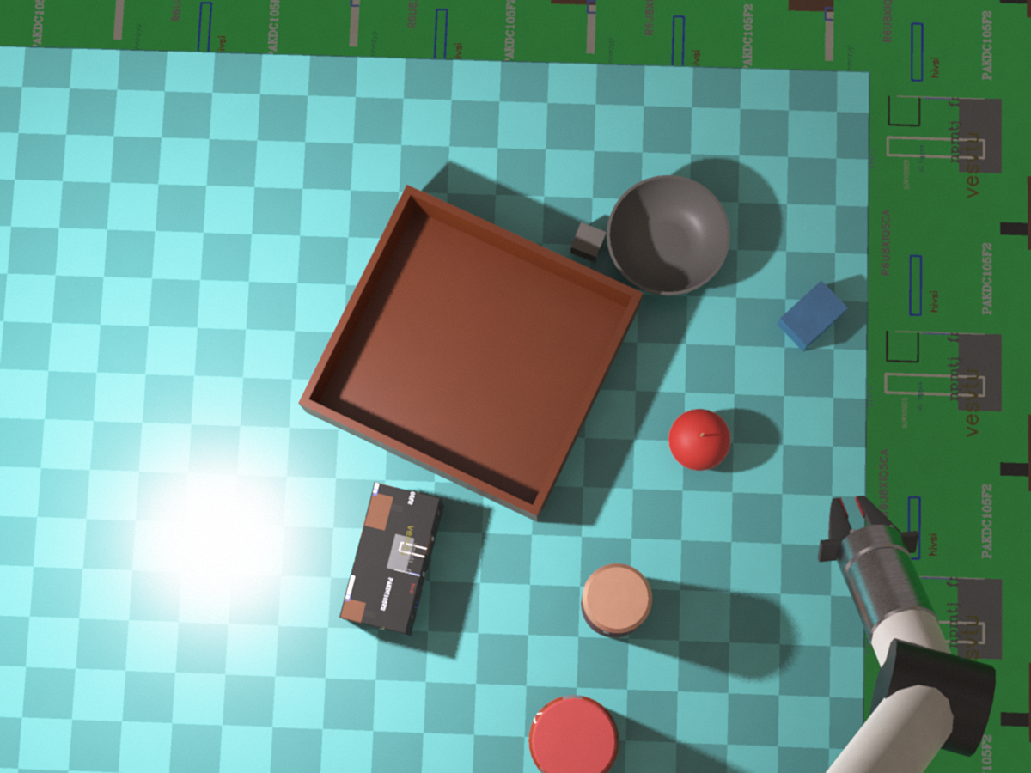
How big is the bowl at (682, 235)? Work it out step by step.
Physical size ≈ 12.5 cm
Endpoints: (607, 235), (729, 235)
Size in pixels = 729 - 607 = 122 px
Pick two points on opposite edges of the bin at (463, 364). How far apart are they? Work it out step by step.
Physical size ≈ 25.1 cm
Endpoints: (416, 464), (523, 238)
Size in pixels = √((523 - 416)² + (464 - 238)²) = 250 px
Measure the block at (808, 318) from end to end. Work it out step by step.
Physical size ≈ 6.3 cm
Endpoints: (788, 337), (834, 295)
Size in pixels = √((834 - 788)² + (337 - 295)²) = 62 px
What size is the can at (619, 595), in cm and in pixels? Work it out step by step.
Physical size ≈ 7.0 cm
Endpoints: (589, 626), (641, 574)
Size in pixels = √((641 - 589)² + (626 - 574)²) = 74 px
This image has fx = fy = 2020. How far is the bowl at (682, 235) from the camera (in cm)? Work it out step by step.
Distance = focal length · physical size / size in pixels = 2020 · 12.5 / 122 = 207.0 cm
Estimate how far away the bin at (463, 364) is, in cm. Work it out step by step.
Distance = focal length · physical size / size in pixels = 2020 · 25.1 / 250 = 202.8 cm
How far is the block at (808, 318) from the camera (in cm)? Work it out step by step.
Distance = focal length · physical size / size in pixels = 2020 · 6.3 / 62 = 205.3 cm
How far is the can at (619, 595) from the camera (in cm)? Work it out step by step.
Distance = focal length · physical size / size in pixels = 2020 · 7.0 / 74 = 191.1 cm
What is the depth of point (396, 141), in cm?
211.6
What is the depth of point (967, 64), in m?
3.097
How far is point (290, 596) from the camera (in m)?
2.041
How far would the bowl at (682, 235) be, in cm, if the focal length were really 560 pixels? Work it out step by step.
Distance = focal length · physical size / size in pixels = 560 · 12.5 / 122 = 57.4 cm
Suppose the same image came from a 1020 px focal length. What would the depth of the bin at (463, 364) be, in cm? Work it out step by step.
Distance = focal length · physical size / size in pixels = 1020 · 25.1 / 250 = 102.4 cm
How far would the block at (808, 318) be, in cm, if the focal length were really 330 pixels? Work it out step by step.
Distance = focal length · physical size / size in pixels = 330 · 6.3 / 62 = 33.5 cm
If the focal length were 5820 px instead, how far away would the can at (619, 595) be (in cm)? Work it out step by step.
Distance = focal length · physical size / size in pixels = 5820 · 7.0 / 74 = 550.5 cm
